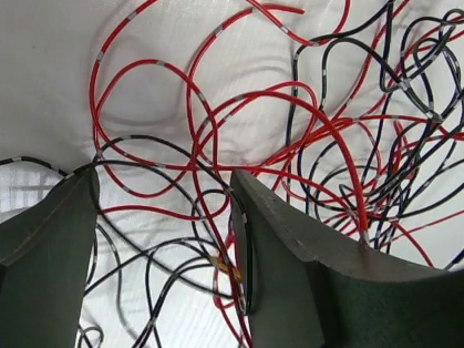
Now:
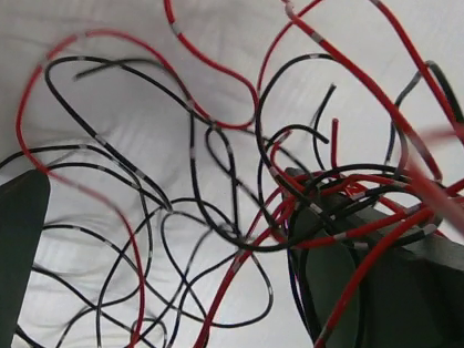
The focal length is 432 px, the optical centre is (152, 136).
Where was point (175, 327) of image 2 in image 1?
hidden
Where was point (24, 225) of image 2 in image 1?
on the gripper
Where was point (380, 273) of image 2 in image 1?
on the gripper
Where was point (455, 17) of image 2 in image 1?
out of view
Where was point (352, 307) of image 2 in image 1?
on the gripper
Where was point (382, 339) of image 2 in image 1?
on the gripper
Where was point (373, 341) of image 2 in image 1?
on the gripper
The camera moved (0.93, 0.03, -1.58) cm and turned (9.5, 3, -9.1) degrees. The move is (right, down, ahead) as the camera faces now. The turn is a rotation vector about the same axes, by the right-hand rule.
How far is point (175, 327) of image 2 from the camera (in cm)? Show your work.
In image 1: hidden, so can't triangulate
Depth ≈ 20.9 cm
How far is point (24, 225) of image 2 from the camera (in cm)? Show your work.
In image 1: it moves with the camera, so can't triangulate
Depth ≈ 12.9 cm
